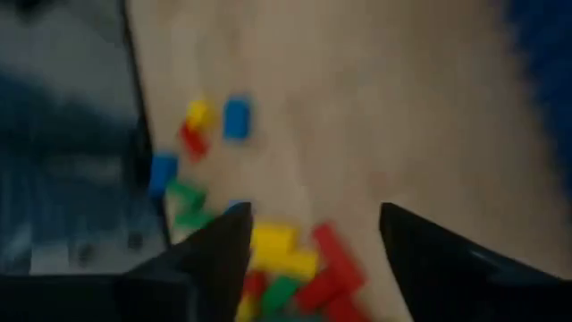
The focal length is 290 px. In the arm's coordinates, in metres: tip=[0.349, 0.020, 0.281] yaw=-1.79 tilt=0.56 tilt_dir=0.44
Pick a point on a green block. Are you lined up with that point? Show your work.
Green block: pixel (281, 291)
Spot straight below the gripper: (374, 191)
Error right in the picture ~ -0.122 m
Error up in the picture ~ -0.133 m
Picture right, in the arm's axes = (cos(yaw), sin(yaw)) = (cos(-1.79), sin(-1.79)) = (-0.217, -0.976)
Picture up, in the arm's axes = (-sin(yaw), cos(yaw)) = (0.976, -0.217)
Move = error right * picture right + error up * picture up = -0.122 * (-0.217, -0.976) + (-0.133) * (0.976, -0.217) = (-0.103, 0.148) m
Goal = tip + move = (0.349, 0.020) + (-0.103, 0.148) = (0.246, 0.168) m
Length of the move = sqrt((-0.103)**2 + 0.148**2) = 0.180 m
Lined up (within 0.02 m)? 0.180 >= 0.02, so no
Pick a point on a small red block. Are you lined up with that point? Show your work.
Small red block: pixel (344, 305)
Spot straight below the gripper: (374, 191)
Error right in the picture ~ -0.038 m
Error up in the picture ~ -0.142 m
Picture right, in the arm's axes = (cos(yaw), sin(yaw)) = (cos(-1.79), sin(-1.79)) = (-0.217, -0.976)
Picture up, in the arm's axes = (-sin(yaw), cos(yaw)) = (0.976, -0.217)
Move = error right * picture right + error up * picture up = -0.038 * (-0.217, -0.976) + (-0.142) * (0.976, -0.217) = (-0.130, 0.068) m
Goal = tip + move = (0.349, 0.020) + (-0.130, 0.068) = (0.219, 0.088) m
Length of the move = sqrt((-0.130)**2 + 0.068**2) = 0.147 m
Lined up (within 0.02 m)? 0.147 >= 0.02, so no
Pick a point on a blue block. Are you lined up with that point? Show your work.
Blue block: pixel (165, 162)
Spot straight below the gripper: (374, 191)
Error right in the picture ~ -0.315 m
Error up in the picture ~ 0.045 m
Picture right, in the arm's axes = (cos(yaw), sin(yaw)) = (cos(-1.79), sin(-1.79)) = (-0.217, -0.976)
Picture up, in the arm's axes = (-sin(yaw), cos(yaw)) = (0.976, -0.217)
Move = error right * picture right + error up * picture up = -0.315 * (-0.217, -0.976) + 0.045 * (0.976, -0.217) = (0.112, 0.298) m
Goal = tip + move = (0.349, 0.020) + (0.112, 0.298) = (0.461, 0.318) m
Length of the move = sqrt(0.112**2 + 0.298**2) = 0.318 m
Lined up (within 0.02 m)? 0.318 >= 0.02, so no
